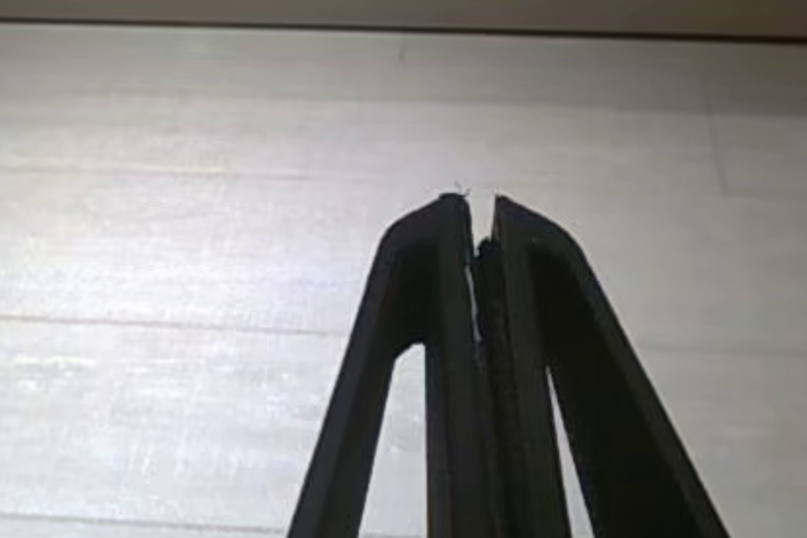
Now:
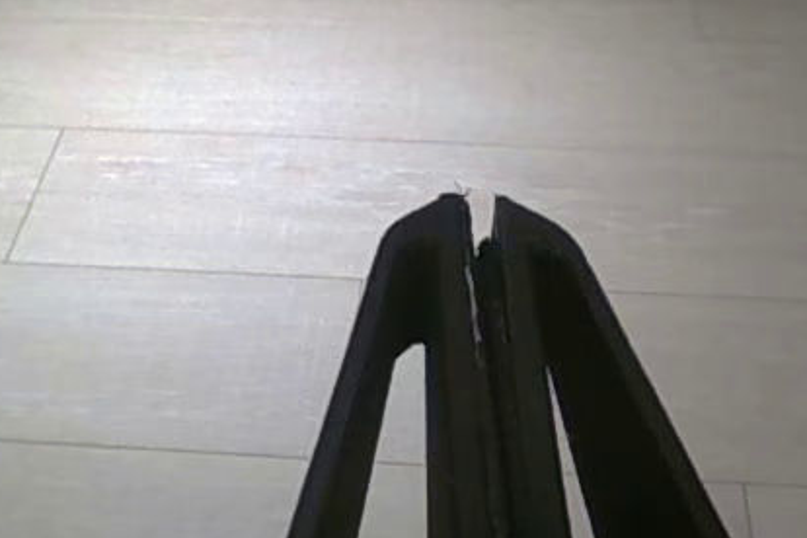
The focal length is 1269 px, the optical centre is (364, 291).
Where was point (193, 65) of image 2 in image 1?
[133, 229]
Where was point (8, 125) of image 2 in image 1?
out of view
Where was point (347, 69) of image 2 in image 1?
[313, 234]
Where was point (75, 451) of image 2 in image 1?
out of view
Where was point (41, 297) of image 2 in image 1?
out of view
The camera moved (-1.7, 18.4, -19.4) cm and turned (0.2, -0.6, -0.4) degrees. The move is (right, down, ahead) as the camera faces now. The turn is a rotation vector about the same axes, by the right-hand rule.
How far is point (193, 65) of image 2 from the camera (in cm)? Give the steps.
Same point in image 1: (133, 229)
Lens distortion: small
With the camera's turn undone = (133, 229) rotated by (-0.2, 0.6, 0.4) degrees = (147, 232)
Disparity in y = 232 − 65 = 167 px
Pixels from centre = 232 − 291 = -59 px
Depth = (focal length × move down − pixels from centre × move ahead) / disparity = (1269 × 18.4 − (-59) × (-19.4)) / 167 = (23349.6 − 1144.6) / 167 = 22205 / 167 = 133.0 cm
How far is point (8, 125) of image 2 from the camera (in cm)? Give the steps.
Same point in image 1: out of view, so can't triangulate
Depth by eye ≈ 125.5 cm
